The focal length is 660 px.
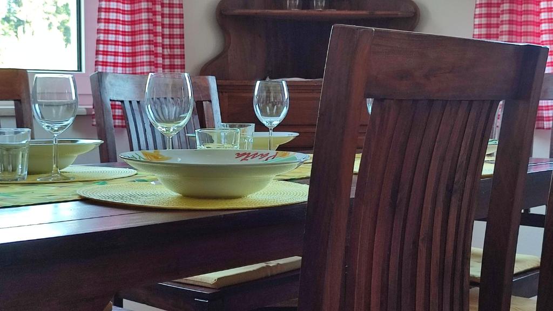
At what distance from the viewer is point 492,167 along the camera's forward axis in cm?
135

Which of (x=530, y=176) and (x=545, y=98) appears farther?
(x=545, y=98)

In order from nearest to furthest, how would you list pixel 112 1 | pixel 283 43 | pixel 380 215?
pixel 380 215 → pixel 112 1 → pixel 283 43

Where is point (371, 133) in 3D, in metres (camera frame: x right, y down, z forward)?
(0.09, -0.02, 0.60)

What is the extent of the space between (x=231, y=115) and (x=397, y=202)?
2.02m

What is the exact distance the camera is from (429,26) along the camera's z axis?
9.88ft

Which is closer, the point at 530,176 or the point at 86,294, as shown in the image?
the point at 86,294

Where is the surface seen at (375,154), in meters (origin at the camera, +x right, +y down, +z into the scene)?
(0.09, 0.00, 0.61)

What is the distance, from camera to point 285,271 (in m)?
1.45

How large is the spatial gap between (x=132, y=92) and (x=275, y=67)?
151 centimetres

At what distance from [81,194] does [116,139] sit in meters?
1.96

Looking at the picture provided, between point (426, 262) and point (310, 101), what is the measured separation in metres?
1.98

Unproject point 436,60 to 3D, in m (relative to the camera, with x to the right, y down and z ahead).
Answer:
(0.15, -0.09, 0.61)

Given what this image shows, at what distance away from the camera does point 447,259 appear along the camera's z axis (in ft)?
2.48

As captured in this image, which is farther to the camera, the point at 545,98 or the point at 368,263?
the point at 545,98

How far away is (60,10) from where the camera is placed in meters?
2.71

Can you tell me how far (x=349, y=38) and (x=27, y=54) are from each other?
2.42 meters

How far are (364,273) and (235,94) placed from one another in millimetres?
2048

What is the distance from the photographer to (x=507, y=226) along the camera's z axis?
80cm

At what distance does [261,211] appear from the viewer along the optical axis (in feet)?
2.55

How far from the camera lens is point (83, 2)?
8.91 feet

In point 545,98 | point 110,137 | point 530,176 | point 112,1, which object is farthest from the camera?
point 112,1

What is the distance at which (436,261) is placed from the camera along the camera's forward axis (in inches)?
29.0
